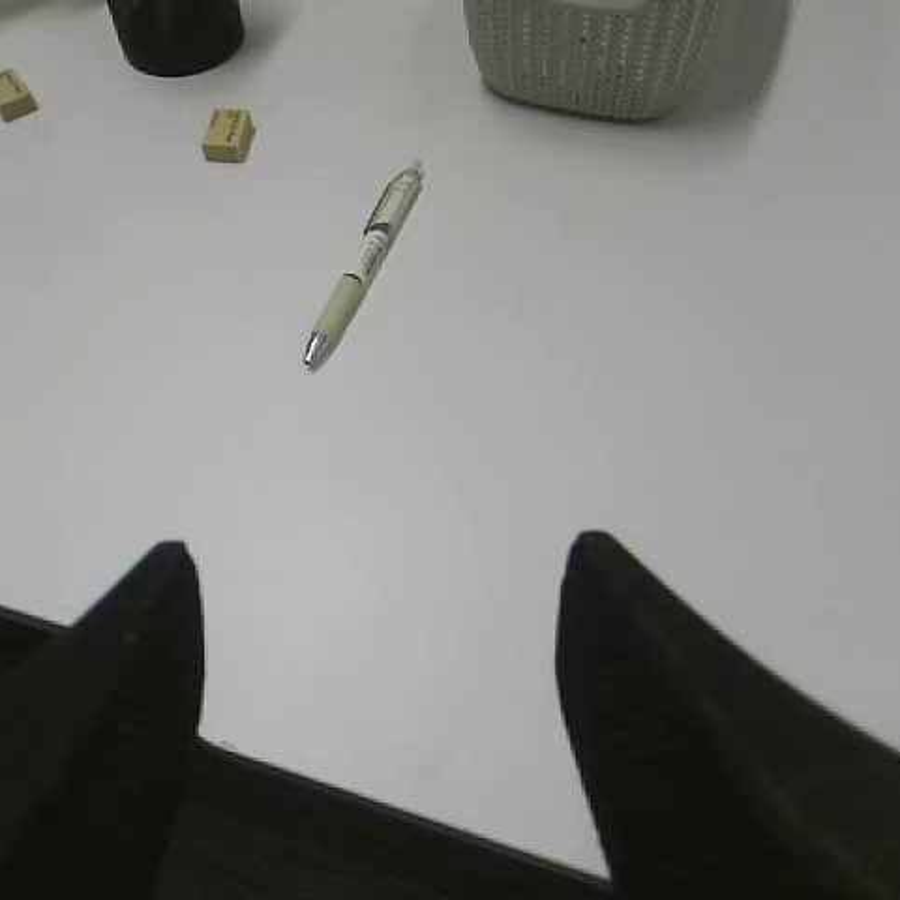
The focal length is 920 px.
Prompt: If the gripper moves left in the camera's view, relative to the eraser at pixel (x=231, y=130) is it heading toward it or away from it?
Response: toward it

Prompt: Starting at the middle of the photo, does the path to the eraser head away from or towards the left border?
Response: towards

